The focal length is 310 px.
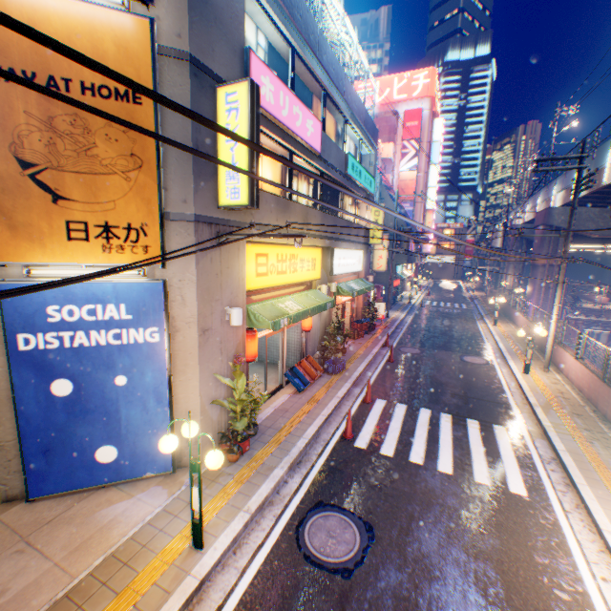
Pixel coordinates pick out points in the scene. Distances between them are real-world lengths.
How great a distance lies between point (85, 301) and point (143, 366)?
5.46 ft

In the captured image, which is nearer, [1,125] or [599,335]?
[1,125]

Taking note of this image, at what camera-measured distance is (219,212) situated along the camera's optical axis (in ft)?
23.2

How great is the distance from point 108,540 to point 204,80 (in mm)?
8923

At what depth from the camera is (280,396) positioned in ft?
35.8

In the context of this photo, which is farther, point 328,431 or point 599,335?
point 599,335

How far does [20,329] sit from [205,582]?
5.40 metres

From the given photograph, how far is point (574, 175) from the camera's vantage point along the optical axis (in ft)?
70.1

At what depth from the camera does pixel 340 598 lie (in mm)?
4781

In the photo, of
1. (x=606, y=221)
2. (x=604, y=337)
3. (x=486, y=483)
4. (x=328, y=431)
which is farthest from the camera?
(x=604, y=337)

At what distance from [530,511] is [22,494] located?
34.7 ft

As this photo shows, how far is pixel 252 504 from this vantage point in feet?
20.4

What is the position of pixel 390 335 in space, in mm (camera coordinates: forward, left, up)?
(20375, -5699, -2006)

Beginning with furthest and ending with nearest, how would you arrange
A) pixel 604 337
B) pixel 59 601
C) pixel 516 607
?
pixel 604 337
pixel 516 607
pixel 59 601

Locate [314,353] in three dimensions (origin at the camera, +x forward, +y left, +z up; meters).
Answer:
(14.15, -0.42, -2.23)

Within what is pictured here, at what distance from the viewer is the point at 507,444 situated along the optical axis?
8875 millimetres

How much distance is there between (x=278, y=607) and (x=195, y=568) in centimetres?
145

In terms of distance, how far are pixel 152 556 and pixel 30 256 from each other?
5.58 m

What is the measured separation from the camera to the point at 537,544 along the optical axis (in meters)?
5.78

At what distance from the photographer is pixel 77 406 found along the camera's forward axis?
6.07m

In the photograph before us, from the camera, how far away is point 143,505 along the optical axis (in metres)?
6.13

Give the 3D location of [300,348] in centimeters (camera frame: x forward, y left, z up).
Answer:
(1341, 23, -191)
